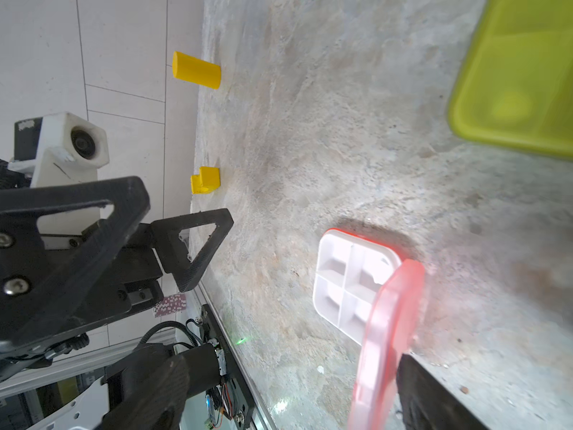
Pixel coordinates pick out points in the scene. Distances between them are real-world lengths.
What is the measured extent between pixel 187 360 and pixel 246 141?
12.37 inches

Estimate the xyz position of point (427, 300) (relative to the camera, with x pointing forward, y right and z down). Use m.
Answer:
(0.142, 0.084, 0.048)

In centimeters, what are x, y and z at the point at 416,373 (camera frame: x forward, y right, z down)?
(7.8, 4.4, 5.0)

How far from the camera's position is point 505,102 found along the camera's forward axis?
9.8 centimetres

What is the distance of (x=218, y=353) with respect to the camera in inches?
14.96

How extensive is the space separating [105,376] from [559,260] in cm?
47.1

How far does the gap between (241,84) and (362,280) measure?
28.0cm

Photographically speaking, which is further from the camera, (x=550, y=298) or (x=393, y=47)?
(x=393, y=47)

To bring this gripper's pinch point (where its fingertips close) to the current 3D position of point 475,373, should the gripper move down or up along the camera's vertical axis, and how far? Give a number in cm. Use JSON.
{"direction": "down", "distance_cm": 2.3}

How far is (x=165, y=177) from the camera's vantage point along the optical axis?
0.56 m

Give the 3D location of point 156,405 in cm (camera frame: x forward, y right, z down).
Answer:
(6.9, -3.9, 5.3)

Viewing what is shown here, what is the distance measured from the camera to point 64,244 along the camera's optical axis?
13.7 centimetres

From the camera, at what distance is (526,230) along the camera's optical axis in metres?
0.11

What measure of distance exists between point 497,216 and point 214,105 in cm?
40.2

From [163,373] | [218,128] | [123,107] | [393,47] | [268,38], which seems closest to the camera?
[163,373]

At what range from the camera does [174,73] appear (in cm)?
35.8

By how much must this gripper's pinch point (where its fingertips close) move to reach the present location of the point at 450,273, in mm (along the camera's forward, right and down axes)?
(40, 90, -25)

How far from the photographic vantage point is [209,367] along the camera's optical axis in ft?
1.21

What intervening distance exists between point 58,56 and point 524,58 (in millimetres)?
601

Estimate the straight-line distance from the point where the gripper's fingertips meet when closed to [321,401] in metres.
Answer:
0.17

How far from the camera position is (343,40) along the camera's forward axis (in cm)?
19.0

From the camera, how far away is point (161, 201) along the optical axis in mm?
569

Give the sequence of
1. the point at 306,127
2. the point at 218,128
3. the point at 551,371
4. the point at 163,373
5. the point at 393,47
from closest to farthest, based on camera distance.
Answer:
the point at 163,373 < the point at 551,371 < the point at 393,47 < the point at 306,127 < the point at 218,128

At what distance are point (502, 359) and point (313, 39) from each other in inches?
9.62

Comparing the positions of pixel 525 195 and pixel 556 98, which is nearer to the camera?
pixel 556 98

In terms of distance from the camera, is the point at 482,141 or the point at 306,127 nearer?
the point at 482,141

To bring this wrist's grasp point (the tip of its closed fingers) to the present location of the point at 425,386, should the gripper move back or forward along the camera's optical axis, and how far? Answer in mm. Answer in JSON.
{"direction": "back", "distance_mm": 20}
